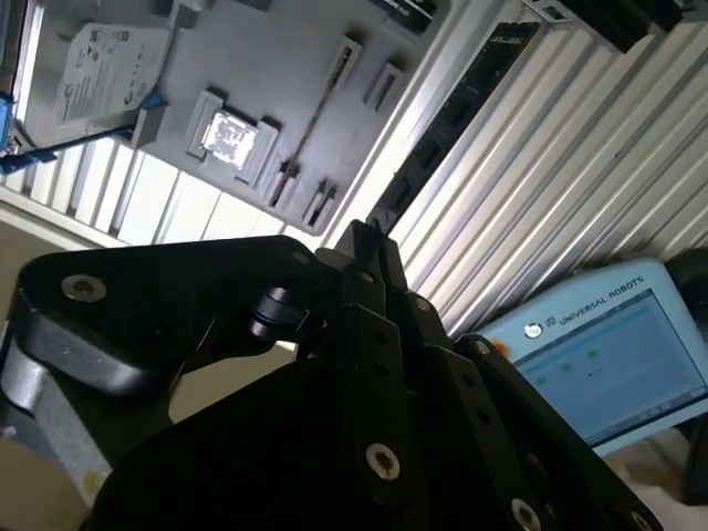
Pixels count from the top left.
camera depth of the ram at (448, 123): 0.15 m
camera depth of the point at (61, 301): 0.07 m
camera depth of the point at (418, 470): 0.06 m
camera depth of the point at (385, 326): 0.09 m
camera depth of the point at (490, 459): 0.07 m
camera depth of the point at (368, 90): 0.34 m
nearer item, the point at (469, 40) vs the point at (676, 386): The point at (469, 40)
